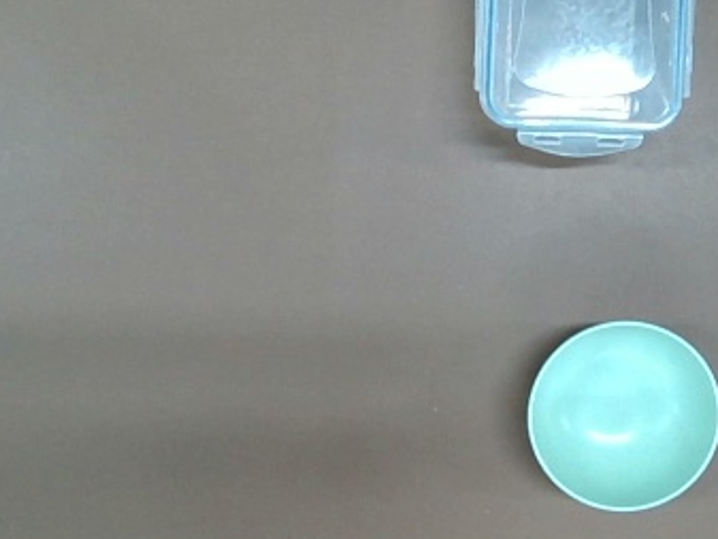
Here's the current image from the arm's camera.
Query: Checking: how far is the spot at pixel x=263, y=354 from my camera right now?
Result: Approx. 25.1 inches.
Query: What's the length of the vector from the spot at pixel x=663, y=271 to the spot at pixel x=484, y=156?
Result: Approx. 6.2 inches.
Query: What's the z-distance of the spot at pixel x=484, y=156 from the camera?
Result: Approx. 23.9 inches.
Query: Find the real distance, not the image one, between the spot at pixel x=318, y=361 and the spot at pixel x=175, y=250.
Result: Approx. 5.3 inches.
